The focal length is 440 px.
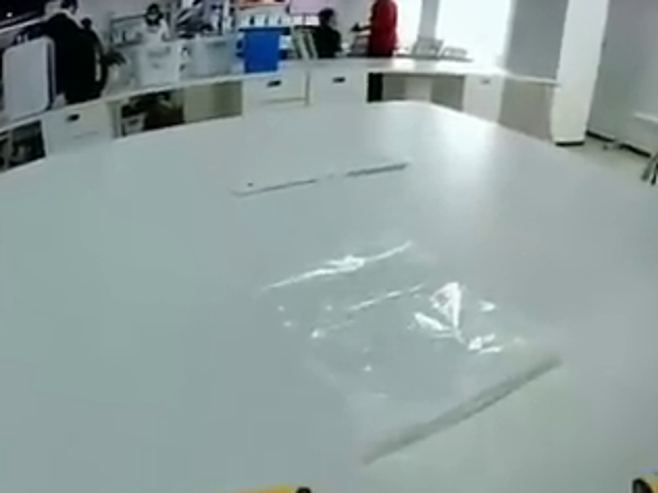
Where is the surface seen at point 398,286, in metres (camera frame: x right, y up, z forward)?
(0.063, -0.036, 0.394)

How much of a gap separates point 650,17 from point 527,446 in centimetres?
531.2

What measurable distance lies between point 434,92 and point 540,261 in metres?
2.981

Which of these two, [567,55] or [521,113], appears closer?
[567,55]

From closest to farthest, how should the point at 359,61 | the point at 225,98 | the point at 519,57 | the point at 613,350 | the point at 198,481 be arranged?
the point at 198,481, the point at 613,350, the point at 225,98, the point at 359,61, the point at 519,57

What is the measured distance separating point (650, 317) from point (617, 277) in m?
0.073

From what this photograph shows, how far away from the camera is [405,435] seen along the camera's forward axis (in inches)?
9.62

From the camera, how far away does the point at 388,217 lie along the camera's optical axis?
53.1 cm

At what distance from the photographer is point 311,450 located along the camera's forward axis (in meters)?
0.240

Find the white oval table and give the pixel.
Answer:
[40, 387]

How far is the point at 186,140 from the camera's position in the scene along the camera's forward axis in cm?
93.7

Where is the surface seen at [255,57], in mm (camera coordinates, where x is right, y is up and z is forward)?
(-498, 1097, 2431)

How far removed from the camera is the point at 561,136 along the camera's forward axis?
3972 mm

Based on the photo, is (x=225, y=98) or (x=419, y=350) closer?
(x=419, y=350)

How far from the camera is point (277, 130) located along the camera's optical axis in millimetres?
971

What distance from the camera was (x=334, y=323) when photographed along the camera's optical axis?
0.348 m

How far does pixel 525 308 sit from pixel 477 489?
19.2 centimetres

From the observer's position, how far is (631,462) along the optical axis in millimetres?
196
